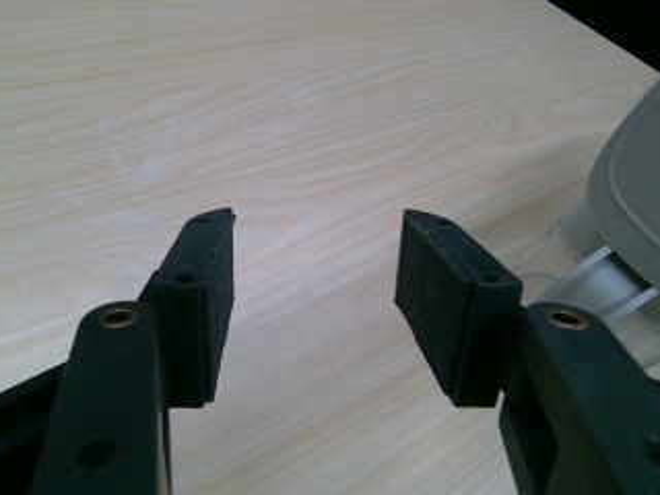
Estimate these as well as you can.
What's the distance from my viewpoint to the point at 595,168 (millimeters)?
approximately 163 mm

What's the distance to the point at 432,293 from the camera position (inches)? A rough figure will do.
approximately 4 in

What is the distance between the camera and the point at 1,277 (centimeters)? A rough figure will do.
approximately 19 cm

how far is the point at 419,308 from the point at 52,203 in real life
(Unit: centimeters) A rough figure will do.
approximately 21 cm

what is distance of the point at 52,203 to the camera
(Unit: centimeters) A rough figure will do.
approximately 22 cm

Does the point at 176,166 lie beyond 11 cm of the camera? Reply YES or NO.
YES

